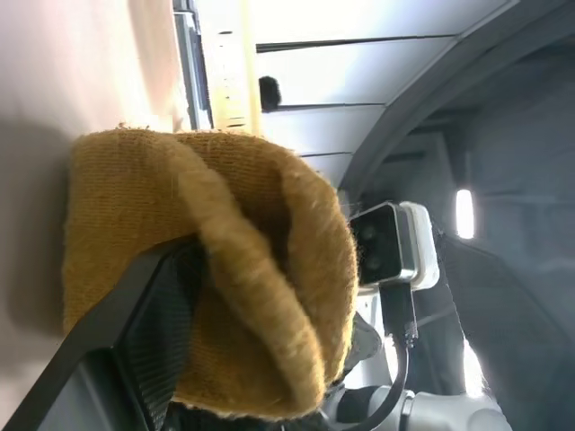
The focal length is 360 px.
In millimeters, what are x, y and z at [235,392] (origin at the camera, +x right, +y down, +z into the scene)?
(-13, 44, 89)

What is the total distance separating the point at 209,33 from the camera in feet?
1.066

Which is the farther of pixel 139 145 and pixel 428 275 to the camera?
pixel 428 275

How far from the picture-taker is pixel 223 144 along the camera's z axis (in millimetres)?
99

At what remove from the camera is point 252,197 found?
0.096 m

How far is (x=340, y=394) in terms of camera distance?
326 mm

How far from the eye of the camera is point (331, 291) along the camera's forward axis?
86mm

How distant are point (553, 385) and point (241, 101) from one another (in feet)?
1.101

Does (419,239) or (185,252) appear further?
(419,239)

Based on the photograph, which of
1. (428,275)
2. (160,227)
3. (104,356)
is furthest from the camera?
(428,275)

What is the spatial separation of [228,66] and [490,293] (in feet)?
1.053

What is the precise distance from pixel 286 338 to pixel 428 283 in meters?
0.131

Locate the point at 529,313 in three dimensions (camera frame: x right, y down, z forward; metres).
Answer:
(0.046, 0.018, 0.066)

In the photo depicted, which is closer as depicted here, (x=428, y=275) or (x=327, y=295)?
(x=327, y=295)

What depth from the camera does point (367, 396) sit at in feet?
1.040

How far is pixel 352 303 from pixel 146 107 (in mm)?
279

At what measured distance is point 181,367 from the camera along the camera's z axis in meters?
0.076

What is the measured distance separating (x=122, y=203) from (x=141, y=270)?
0.038 metres

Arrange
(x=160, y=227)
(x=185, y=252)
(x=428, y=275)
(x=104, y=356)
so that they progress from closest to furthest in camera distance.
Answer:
1. (x=104, y=356)
2. (x=185, y=252)
3. (x=160, y=227)
4. (x=428, y=275)

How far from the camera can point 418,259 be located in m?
0.188

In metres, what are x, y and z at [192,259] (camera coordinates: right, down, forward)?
(-0.022, 0.010, 0.081)

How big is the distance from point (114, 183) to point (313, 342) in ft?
0.233

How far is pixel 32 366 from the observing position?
9.4 cm
